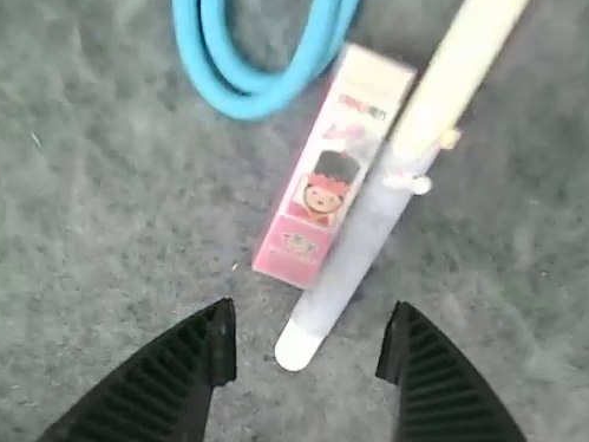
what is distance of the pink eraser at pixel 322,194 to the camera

~12.8 cm

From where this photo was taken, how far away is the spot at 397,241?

~14.9 cm

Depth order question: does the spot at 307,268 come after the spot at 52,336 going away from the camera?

No

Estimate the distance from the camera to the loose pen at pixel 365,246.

~14.0 cm

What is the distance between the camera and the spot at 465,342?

~16.1 cm

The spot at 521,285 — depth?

~15.4 cm

